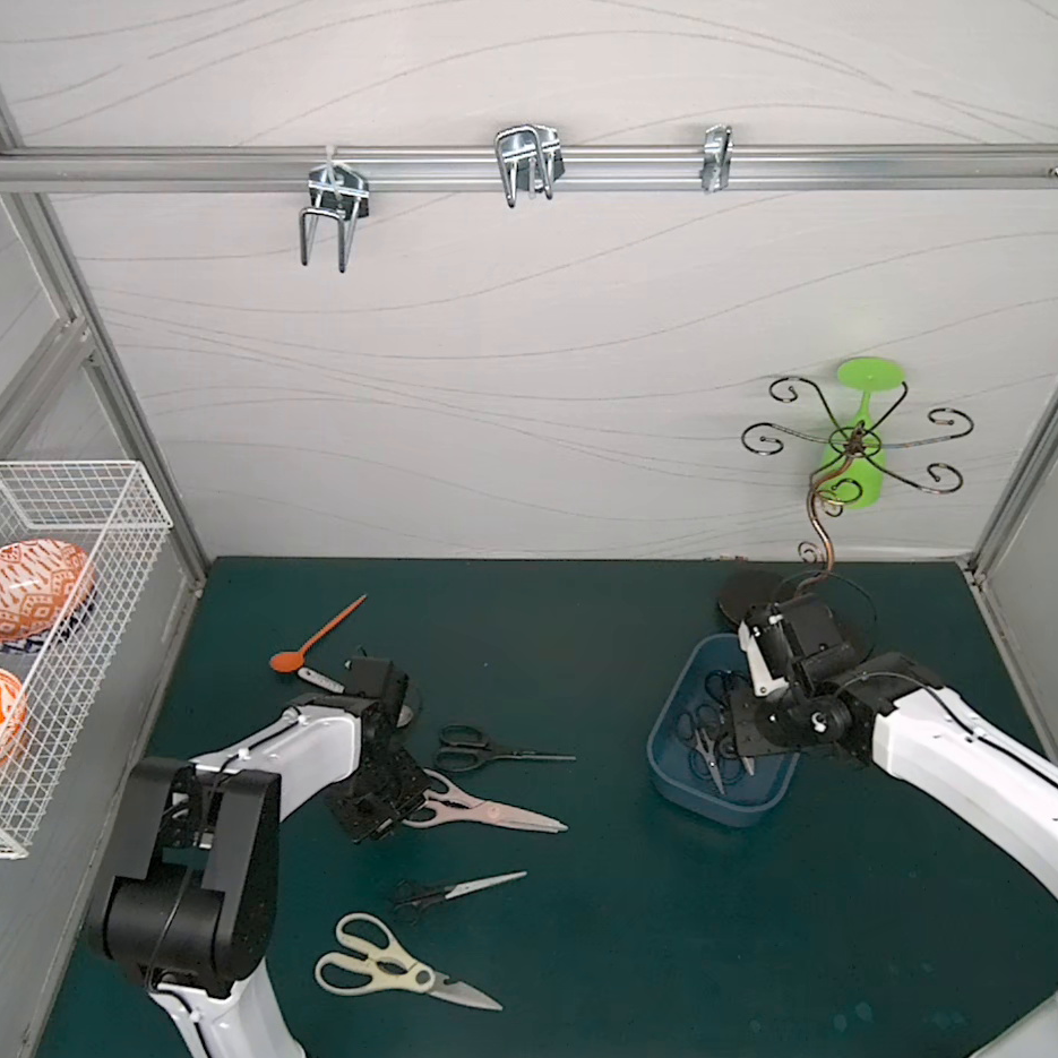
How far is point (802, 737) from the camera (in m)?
0.714
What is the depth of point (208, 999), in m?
0.522
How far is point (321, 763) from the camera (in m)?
0.651
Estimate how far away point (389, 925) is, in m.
0.883
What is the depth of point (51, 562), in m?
0.746
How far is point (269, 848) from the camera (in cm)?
52.2
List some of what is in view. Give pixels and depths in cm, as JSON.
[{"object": "large black handled scissors", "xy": [463, 749], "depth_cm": 103.0}, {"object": "copper hook stand rod", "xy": [843, 475], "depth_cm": 95.3}, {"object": "cream kitchen scissors", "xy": [375, 957], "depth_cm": 86.1}, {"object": "small black scissors front", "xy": [411, 901], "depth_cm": 90.5}, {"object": "orange wooden spoon", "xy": [294, 661], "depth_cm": 111.7}]
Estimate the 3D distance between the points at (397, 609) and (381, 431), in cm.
24.6
